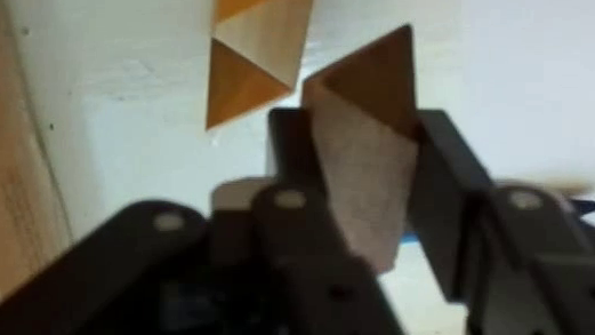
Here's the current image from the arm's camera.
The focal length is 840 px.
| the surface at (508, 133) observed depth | 24.2 cm |
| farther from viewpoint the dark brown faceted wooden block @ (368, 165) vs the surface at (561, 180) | the surface at (561, 180) |
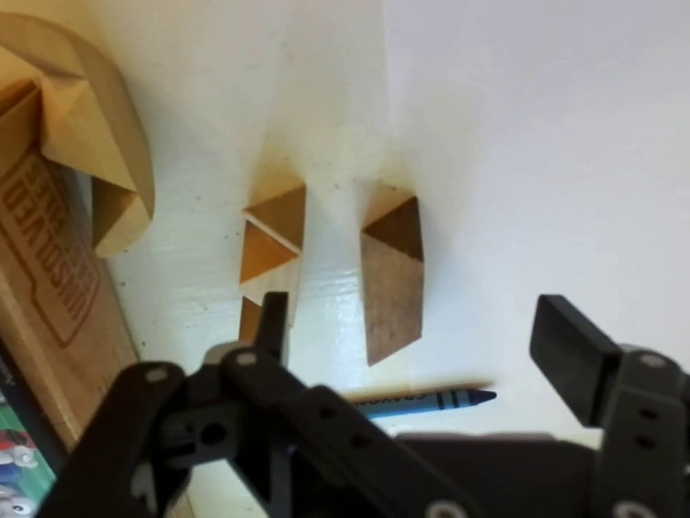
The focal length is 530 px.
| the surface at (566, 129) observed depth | 17.7 cm |
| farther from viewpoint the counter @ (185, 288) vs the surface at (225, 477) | the surface at (225, 477) |
